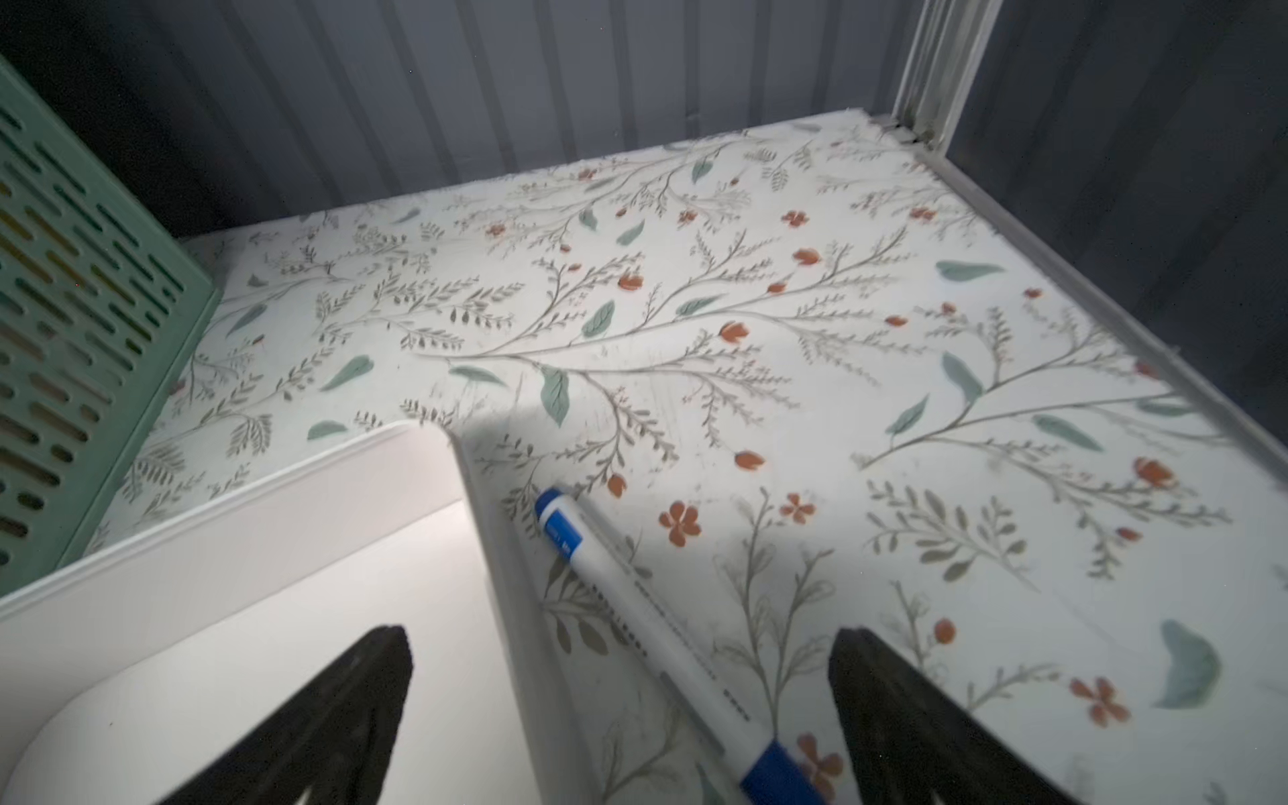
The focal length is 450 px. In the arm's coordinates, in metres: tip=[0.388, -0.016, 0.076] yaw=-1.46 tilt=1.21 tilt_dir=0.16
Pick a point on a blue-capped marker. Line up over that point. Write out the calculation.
Blue-capped marker: pixel (771, 781)
Going straight down, the gripper lands at: (651, 714)
Gap right in the image ≈ 0.032 m
Gap up in the image ≈ -0.017 m
Image right, in the arm's axes = (cos(yaw), sin(yaw)) = (cos(-1.46), sin(-1.46)) = (0.111, -0.994)
Image up, in the arm's axes = (-sin(yaw), cos(yaw)) = (0.994, 0.111)
Move = gap right × image right + gap up × image up = 0.032 × (0.111, -0.994) + (-0.017) × (0.994, 0.111) = (-0.013, -0.034) m
Target = tip + move = (0.388, -0.016) + (-0.013, -0.034) = (0.375, -0.050) m
Distance to move = √((-0.013)² + (-0.034)²) = 0.036 m
Lined up already (within 0.02 m)? 0.036 ≥ 0.02, so no
